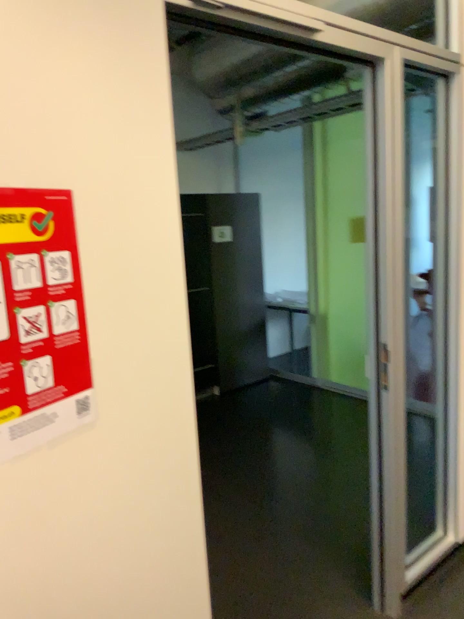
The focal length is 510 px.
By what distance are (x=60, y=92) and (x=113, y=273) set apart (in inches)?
12.9

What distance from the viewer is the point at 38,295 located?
2.73 feet

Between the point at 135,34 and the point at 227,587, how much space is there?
2.17 m

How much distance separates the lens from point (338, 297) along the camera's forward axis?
4695 millimetres

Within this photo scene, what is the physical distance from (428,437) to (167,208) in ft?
5.06

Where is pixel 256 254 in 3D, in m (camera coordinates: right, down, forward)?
(0.24, -0.47, 4.94)

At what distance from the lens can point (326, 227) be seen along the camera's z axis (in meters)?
4.65

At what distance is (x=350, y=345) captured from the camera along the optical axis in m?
4.67

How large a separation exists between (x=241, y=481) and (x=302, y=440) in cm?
74

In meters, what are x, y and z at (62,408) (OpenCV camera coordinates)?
(-0.29, 0.18, 0.89)

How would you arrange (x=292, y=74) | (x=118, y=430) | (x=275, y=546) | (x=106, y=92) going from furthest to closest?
(x=292, y=74) > (x=275, y=546) > (x=118, y=430) > (x=106, y=92)

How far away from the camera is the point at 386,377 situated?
1885mm

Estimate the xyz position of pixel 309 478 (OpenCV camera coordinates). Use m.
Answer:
(0.49, 1.11, 3.22)

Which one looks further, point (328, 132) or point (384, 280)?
point (328, 132)

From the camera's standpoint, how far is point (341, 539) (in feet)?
8.50

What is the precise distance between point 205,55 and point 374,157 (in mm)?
2111

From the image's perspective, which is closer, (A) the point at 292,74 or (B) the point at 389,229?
(B) the point at 389,229

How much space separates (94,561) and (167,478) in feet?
0.74

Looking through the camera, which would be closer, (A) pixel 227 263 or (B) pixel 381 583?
(B) pixel 381 583

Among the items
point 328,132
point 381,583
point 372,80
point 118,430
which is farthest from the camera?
point 328,132

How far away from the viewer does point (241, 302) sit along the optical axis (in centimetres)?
484

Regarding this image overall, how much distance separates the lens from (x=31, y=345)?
828 mm

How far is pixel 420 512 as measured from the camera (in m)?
2.05
